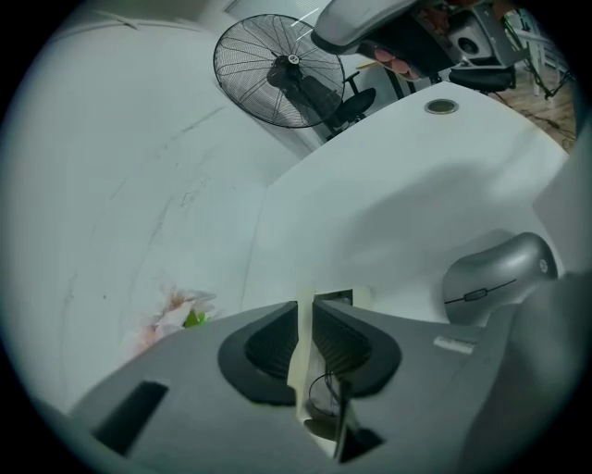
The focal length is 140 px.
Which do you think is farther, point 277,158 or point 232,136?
point 277,158

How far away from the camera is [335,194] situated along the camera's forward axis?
23.6 cm

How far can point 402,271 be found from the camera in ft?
0.408

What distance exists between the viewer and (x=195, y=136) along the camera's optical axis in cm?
29.3

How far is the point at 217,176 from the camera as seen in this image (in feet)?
1.066

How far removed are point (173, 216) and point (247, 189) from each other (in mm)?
222

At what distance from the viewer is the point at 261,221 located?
1.228 ft

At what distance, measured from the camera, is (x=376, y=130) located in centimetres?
22.9

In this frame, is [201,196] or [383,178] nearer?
[383,178]

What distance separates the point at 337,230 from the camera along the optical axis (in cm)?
20.4

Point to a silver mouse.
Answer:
(499, 277)

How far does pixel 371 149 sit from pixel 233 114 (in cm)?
58.2

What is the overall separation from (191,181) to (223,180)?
0.087m

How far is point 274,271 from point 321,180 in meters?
0.205

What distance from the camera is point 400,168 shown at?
169 mm

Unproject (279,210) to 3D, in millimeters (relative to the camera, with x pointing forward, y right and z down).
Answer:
(334, -46, -61)

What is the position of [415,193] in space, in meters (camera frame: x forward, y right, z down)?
(0.143, 0.148, -0.053)

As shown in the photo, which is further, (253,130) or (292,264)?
(253,130)
